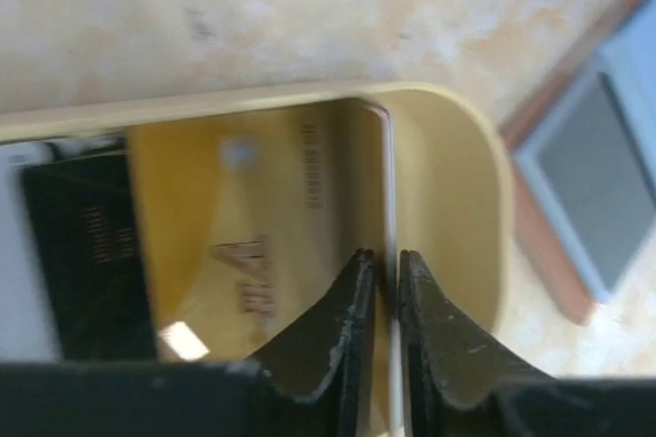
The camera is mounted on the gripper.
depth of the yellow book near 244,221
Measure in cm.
Looks like 17.7 cm.
